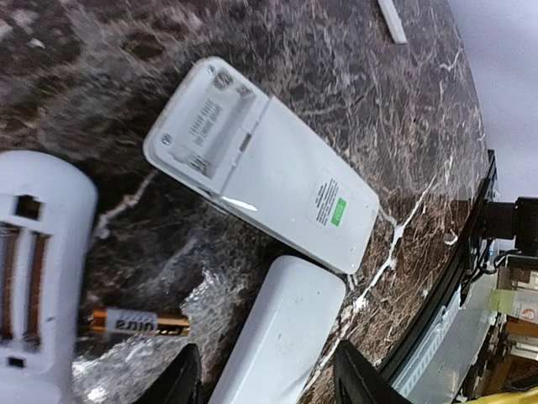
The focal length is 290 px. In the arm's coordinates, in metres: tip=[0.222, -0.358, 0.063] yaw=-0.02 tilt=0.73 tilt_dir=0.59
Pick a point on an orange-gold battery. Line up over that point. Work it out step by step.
Orange-gold battery: at (107, 320)
Spot straight below the gripper: (210, 313)
Offset right in the image ≈ -0.049 m
Offset up in the image ≈ 0.009 m, ignoring height (the point only appears below the landing spot because of the viewpoint)
Image right, in the arm's axes = (cos(yaw), sin(yaw)) = (cos(-0.02), sin(-0.02)) = (1.000, -0.020)
Image up, in the arm's axes = (-sin(yaw), cos(yaw)) = (0.020, 1.000)
Move = offset right * image right + offset up * image up = -0.049 * (1.000, -0.020) + 0.009 * (0.020, 1.000) = (-0.049, 0.010) m
Goal = tip + move = (0.222, -0.358) + (-0.049, 0.010) = (0.173, -0.348) m
Distance to move = sqrt((-0.049)^2 + 0.010^2) = 0.050 m
Lined up to begin with (within 0.02 m)? 0.050 >= 0.02, so no
